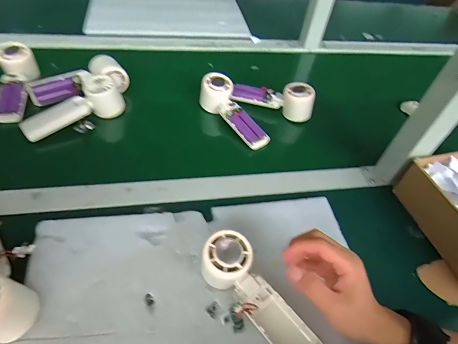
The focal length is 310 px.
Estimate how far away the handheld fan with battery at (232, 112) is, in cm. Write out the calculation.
Edge pixels: (204, 74), (255, 150)
Physical size: about 17.0 cm
Apparent size = sqrt((255 - 204)^2 + (150 - 74)^2) = 92 px
Distance = focal length * physical size / apparent size = 310 * 17.0 / 92 = 57.3 cm
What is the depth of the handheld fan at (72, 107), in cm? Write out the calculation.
Edge pixels: (18, 125), (121, 93)
Physical size: about 18.0 cm
Apparent size = sqrt((121 - 18)^2 + (125 - 93)^2) = 108 px
Distance = focal length * physical size / apparent size = 310 * 18.0 / 108 = 51.7 cm
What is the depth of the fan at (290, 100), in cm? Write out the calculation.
Edge pixels: (233, 86), (313, 106)
Physical size: about 16.1 cm
Apparent size = sqrt((313 - 233)^2 + (106 - 86)^2) = 82 px
Distance = focal length * physical size / apparent size = 310 * 16.1 / 82 = 60.9 cm
